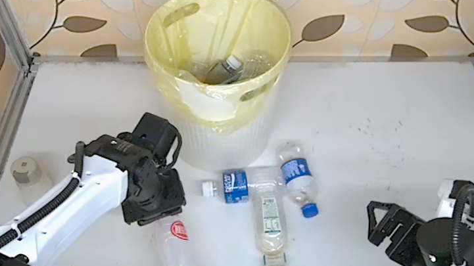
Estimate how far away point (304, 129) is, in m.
1.088
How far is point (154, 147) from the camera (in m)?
0.683
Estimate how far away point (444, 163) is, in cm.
103.2
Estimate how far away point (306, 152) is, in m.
1.020
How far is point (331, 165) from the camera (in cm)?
102.9
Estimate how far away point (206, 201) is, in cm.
95.0
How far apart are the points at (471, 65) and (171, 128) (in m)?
0.867
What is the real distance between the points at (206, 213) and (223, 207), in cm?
3.6
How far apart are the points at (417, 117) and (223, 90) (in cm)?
55.4
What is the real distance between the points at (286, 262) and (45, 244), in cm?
51.2
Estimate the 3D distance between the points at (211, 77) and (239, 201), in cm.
27.0
